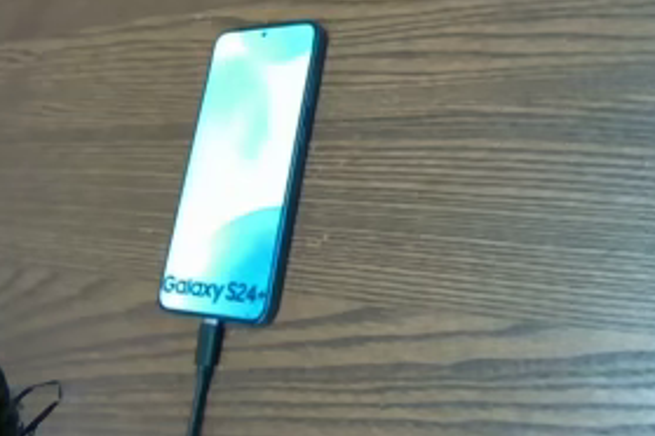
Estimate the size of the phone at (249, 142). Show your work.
True span ≈ 15.6 cm
Opposite edges: (215, 317), (273, 25)
Span in the image = √((273 − 215)² + (317 − 25)²) = 298 px
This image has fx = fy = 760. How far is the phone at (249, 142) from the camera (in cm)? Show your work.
Depth = focal length × true span / span in the image = 760 × 15.6 / 298 = 39.8 cm
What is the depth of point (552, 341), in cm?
30.0
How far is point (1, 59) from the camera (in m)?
0.562
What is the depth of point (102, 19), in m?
0.514
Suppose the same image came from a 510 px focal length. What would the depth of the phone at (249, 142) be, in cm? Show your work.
Depth = focal length × true span / span in the image = 510 × 15.6 / 298 = 26.7 cm
